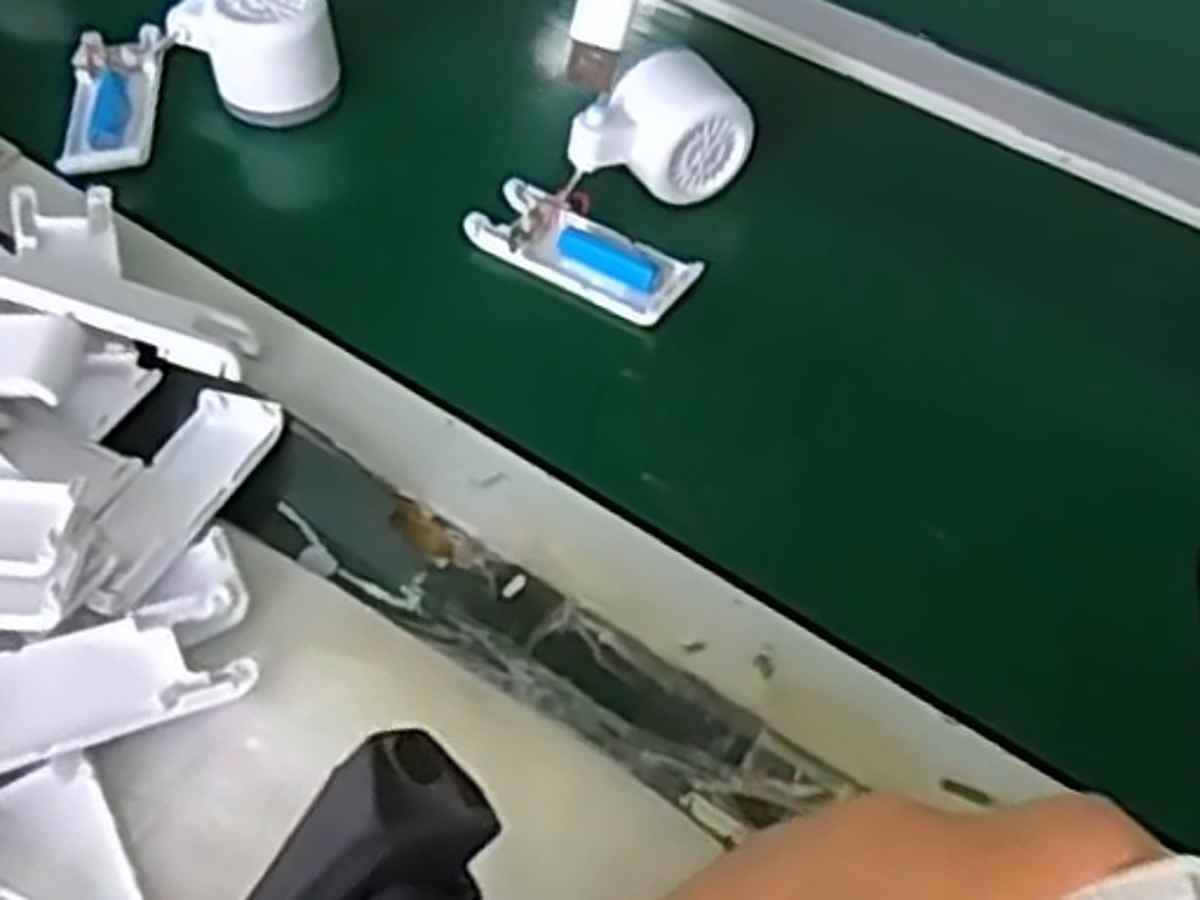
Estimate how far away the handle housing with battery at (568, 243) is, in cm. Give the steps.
Edges: (469, 213), (670, 311)
Physical span ≈ 10.0 cm
Span in pixels = √((670 − 469)² + (311 − 213)²) = 224 px
Focal length ≈ 1380 px
Distance = focal length × physical span / span in pixels = 1380 × 10.0 / 224 = 61.6 cm
